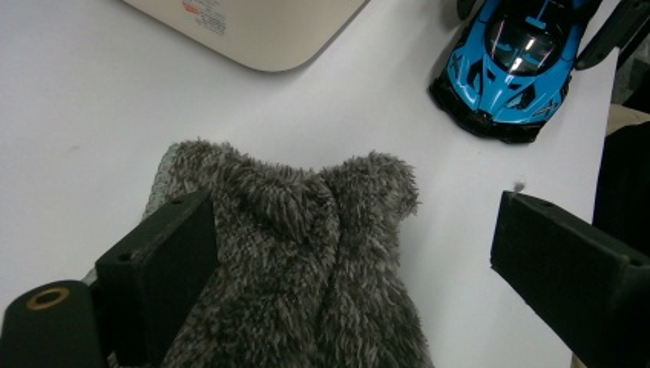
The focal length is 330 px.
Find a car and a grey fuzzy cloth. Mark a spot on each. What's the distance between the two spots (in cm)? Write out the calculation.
Car: pixel (500, 88), depth ≈ 18.4 cm
Grey fuzzy cloth: pixel (305, 305), depth ≈ 11.0 cm
Offset in the image plane ≈ 14.0 cm
Depth offset = 18.4 - 11.0 = 7.4 cm
Distance = √(offset in the image plane² + depth offset²) = √(14.0² + 7.4²) = 15.8 cm
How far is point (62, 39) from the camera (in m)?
0.200
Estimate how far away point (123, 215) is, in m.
0.158
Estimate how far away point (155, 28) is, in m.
0.210
